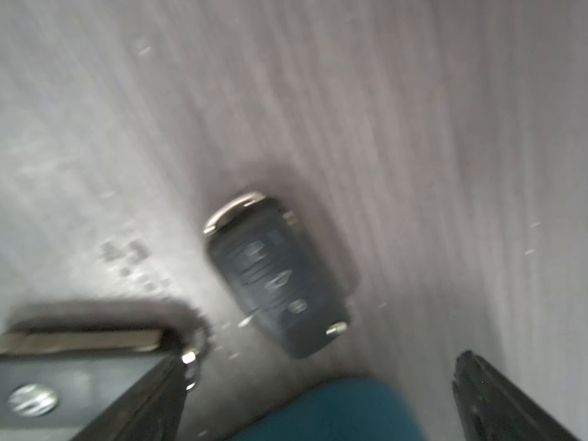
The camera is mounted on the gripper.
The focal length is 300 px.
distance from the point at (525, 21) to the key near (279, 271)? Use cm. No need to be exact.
13 cm.
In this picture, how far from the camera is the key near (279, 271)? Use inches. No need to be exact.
4 in.
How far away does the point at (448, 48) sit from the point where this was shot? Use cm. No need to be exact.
10 cm.
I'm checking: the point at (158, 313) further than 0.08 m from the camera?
Yes.
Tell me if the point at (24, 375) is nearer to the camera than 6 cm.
No.
